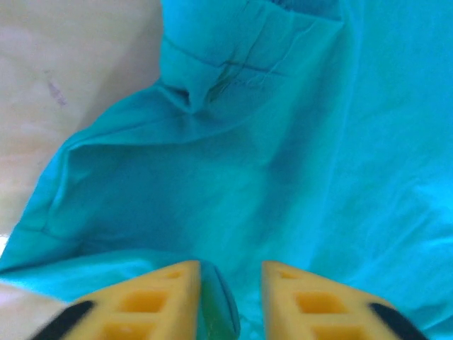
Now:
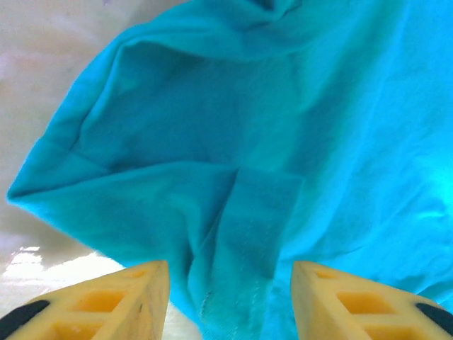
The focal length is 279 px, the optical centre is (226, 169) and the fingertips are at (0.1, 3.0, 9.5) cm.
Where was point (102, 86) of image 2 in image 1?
[59, 182]
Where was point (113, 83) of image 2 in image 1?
[66, 178]
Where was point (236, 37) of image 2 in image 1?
[170, 124]
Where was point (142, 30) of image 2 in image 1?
[81, 136]
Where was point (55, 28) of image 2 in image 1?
[23, 133]
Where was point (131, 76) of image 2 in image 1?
[82, 170]
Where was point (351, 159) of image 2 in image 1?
[321, 205]
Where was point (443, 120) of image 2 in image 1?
[442, 148]
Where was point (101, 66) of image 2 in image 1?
[54, 167]
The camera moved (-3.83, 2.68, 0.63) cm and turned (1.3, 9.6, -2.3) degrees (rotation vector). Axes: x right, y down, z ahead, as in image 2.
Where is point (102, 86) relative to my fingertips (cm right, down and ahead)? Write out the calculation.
Match in image 1: (59, 182)
Lens distortion: small
Without the rotation = (59, 182) rotated by (-1.3, -9.6, 2.3) degrees = (-13, 182)
Shift in x = -13 - 102 = -115 px
Pixels from centre = -13 - 226 = -239 px
Depth = (focal length * move right - pixels from centre * move ahead) / shift = (279 * (-3.83) - (-239) * 0.63) / (-115) = (-1068.57 - (-150.57)) / (-115) = -918 / (-115) = 8.0 cm
Right of the camera = (x - centre x) * depth / focal length = (102 - 226) * 8.0 / 279 = -3.6 cm
Down from the camera = (y - centre y) * depth / focal length = (86 - 169) * 8.0 / 279 = -2.4 cm
Offset = (right, down, depth) - fingertips = (-3.6, -2.4, 8.0) - (0.1, 3.0, 9.5) = (-3.7, -5.4, -1.5) cm
Is that point where the fingertips would close? no
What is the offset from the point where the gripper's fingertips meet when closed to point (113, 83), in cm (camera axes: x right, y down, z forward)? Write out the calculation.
Match in image 1: (66, 178)
Lens distortion: small
Without the rotation = (66, 178) rotated by (-1.3, -9.6, 2.3) degrees = (-4, 178)
Shift in x = -4 - 113 = -117 px
Pixels from centre = -4 - 226 = -230 px
Depth = (focal length * move right - pixels from centre * move ahead) / shift = (279 * (-3.83) - (-230) * 0.63) / (-117) = (-1068.57 - (-144.9)) / (-117) = -923.67 / (-117) = 7.9 cm
Right of the camera = (x - centre x) * depth / focal length = (113 - 226) * 7.9 / 279 = -3.2 cm
Down from the camera = (y - centre y) * depth / focal length = (83 - 169) * 7.9 / 279 = -2.4 cm
Offset = (right, down, depth) - fingertips = (-3.2, -2.4, 7.9) - (0.1, 3.0, 9.5) = (-3.3, -5.4, -1.6) cm
Is that point where the fingertips would close? no
